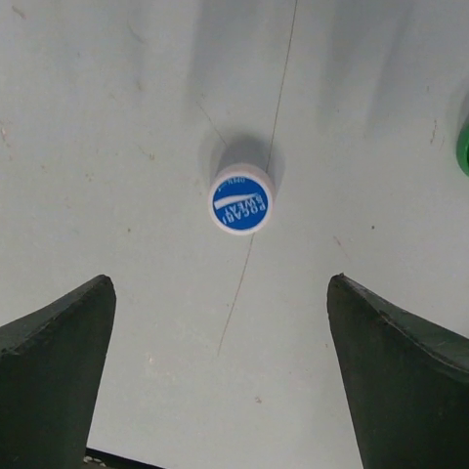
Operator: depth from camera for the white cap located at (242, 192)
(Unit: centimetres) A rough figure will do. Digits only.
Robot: 18
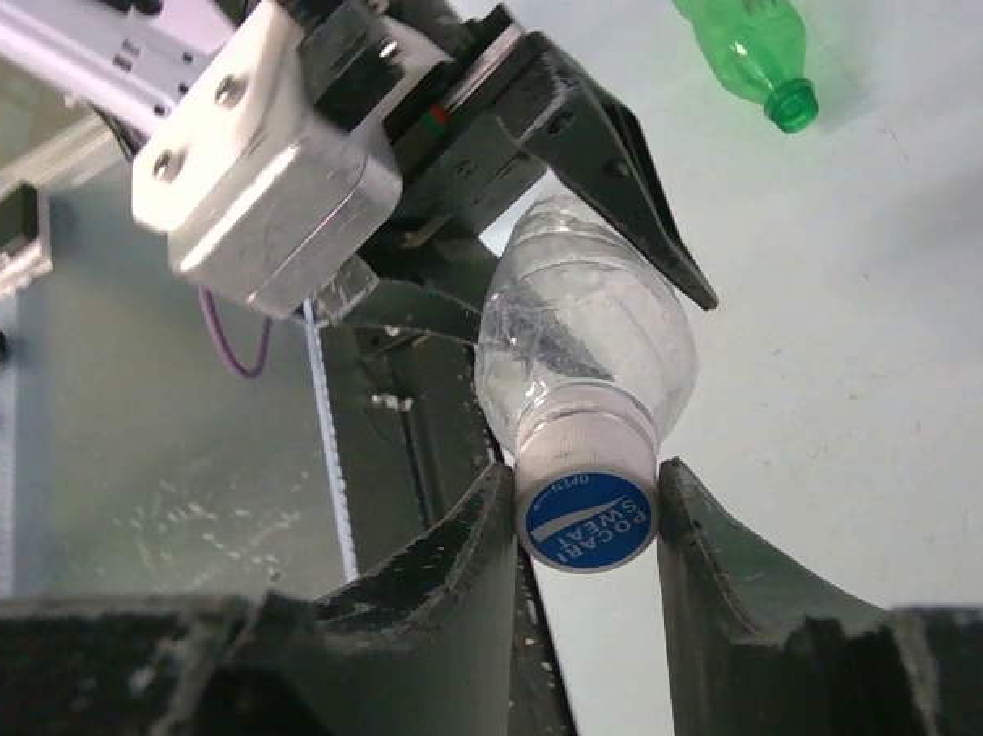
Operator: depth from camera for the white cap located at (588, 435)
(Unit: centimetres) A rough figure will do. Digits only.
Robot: 13
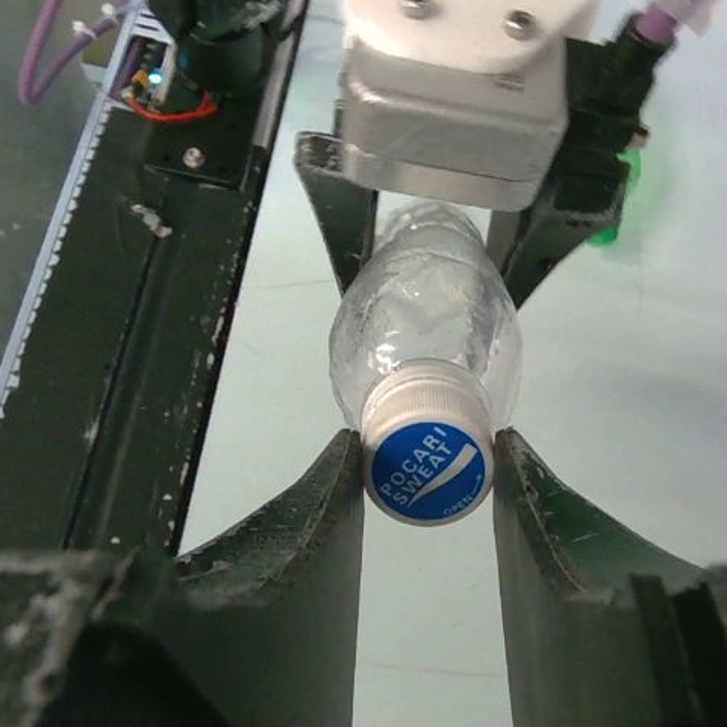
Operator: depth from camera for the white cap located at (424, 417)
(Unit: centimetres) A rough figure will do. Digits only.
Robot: 13
